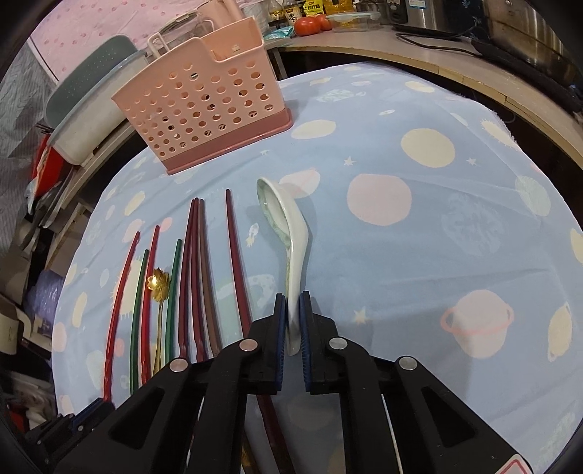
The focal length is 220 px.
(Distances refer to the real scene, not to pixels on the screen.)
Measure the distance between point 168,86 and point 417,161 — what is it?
0.835 ft

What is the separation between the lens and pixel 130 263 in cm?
20.0

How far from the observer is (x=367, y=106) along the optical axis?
221mm

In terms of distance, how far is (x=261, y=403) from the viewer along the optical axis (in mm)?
101

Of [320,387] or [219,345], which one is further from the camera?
[219,345]

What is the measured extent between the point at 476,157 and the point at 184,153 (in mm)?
324

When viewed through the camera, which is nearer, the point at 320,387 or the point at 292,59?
the point at 320,387

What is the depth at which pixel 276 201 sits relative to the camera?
158mm

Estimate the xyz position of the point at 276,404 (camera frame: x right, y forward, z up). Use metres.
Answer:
(-0.009, 0.101, -0.087)

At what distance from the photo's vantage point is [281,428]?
0.304ft

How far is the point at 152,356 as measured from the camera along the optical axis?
13.7 centimetres

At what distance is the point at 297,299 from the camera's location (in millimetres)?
124

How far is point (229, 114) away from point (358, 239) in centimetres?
19.4

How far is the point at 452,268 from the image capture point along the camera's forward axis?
0.11 meters

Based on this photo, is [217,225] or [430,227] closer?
[430,227]

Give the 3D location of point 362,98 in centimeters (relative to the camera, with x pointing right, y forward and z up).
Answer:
(8.8, 23.3, 18.5)

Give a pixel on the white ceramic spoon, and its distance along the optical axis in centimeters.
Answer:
(288, 233), 14.7 centimeters

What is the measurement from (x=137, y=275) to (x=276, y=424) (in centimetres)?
18.7
